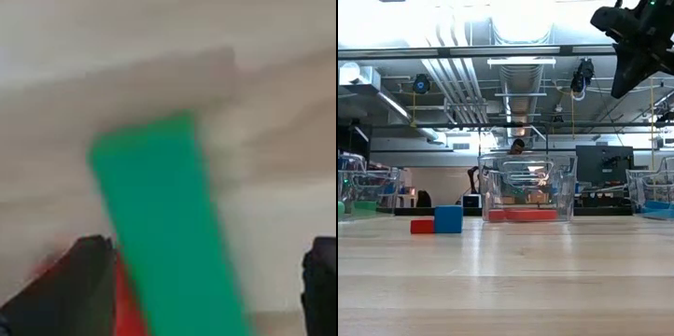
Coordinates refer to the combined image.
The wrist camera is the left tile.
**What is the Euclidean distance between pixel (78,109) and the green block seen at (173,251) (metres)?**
They're about 0.049m apart.

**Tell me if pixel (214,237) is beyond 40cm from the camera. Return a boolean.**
false

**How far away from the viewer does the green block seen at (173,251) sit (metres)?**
Roughly 0.181m.

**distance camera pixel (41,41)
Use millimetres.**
Around 175mm.

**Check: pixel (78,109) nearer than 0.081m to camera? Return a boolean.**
false

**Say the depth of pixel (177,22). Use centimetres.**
The depth is 16.8cm.

